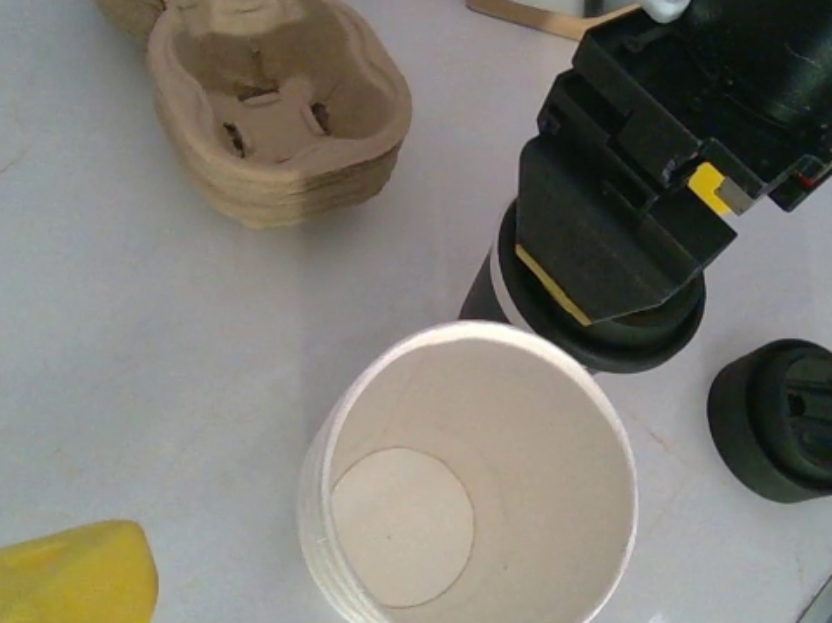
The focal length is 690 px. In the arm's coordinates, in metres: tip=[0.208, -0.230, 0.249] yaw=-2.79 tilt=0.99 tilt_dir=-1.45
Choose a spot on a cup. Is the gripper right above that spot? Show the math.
Cup: pixel (487, 442)
Where the gripper would land: (380, 602)
Error right in the picture ~ 0.049 m
Error up in the picture ~ 0.061 m
Picture right, in the arm's axes = (cos(yaw), sin(yaw)) = (cos(-2.79), sin(-2.79)) = (-0.939, -0.344)
Picture up, in the arm's axes = (-sin(yaw), cos(yaw)) = (0.344, -0.939)
Move = error right * picture right + error up * picture up = 0.049 * (-0.939, -0.344) + 0.061 * (0.344, -0.939) = (-0.025, -0.074) m
Goal = tip + move = (0.208, -0.230) + (-0.025, -0.074) = (0.183, -0.304) m
Length of the move = sqrt((-0.025)**2 + (-0.074)**2) = 0.078 m
Lined up (within 0.02 m)? 0.078 >= 0.02, so no
